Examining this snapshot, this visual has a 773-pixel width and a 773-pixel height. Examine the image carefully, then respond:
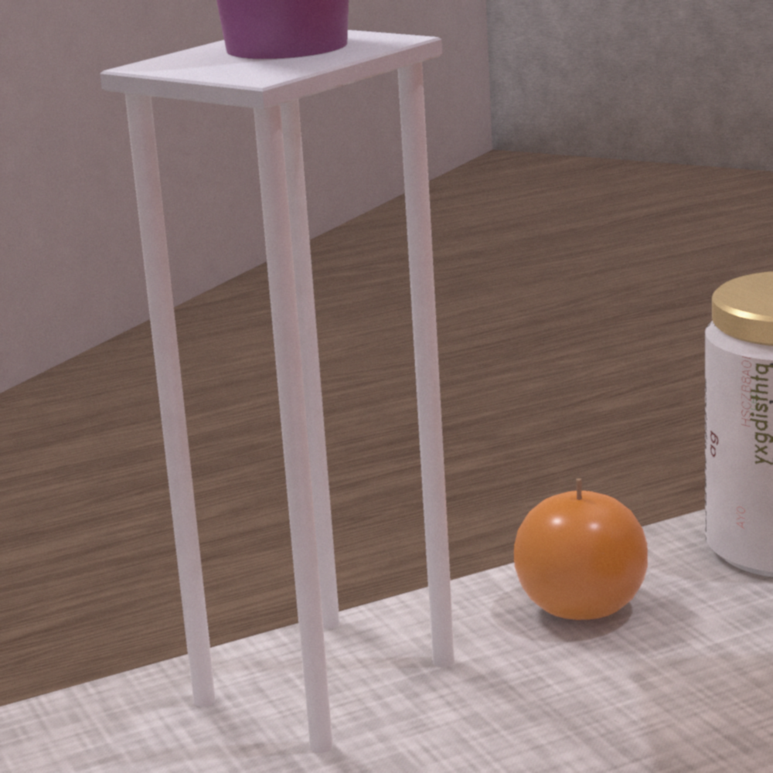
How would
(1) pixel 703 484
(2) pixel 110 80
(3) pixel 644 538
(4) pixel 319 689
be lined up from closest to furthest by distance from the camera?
1. (2) pixel 110 80
2. (4) pixel 319 689
3. (3) pixel 644 538
4. (1) pixel 703 484

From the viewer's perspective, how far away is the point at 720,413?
90.2cm

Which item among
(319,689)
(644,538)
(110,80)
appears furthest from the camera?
(644,538)

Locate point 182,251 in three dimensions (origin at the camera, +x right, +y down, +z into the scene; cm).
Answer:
(-41.2, -27.3, 372.7)

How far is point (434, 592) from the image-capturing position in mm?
840

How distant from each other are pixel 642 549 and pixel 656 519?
180.6 cm

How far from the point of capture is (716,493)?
0.921 m

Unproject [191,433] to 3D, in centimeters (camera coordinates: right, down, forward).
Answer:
(-32.6, 7.8, 307.7)

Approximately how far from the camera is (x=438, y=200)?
437.4cm

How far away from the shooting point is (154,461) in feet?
9.754

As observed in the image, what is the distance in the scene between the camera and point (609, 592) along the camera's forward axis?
2.823 ft

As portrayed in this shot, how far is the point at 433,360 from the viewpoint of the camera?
31.52 inches

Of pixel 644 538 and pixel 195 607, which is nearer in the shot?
pixel 195 607

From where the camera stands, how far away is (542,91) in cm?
468.8

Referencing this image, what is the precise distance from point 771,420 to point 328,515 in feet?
0.712

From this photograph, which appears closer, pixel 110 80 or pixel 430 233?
pixel 110 80

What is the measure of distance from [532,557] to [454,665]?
63mm

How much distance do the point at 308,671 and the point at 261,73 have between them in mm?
251

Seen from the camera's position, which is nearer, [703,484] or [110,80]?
[110,80]

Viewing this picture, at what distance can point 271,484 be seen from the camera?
2.856 m

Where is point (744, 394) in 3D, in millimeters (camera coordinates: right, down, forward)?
(172, 4, 886)

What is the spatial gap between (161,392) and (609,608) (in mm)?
242

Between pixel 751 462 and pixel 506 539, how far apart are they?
1.734 meters
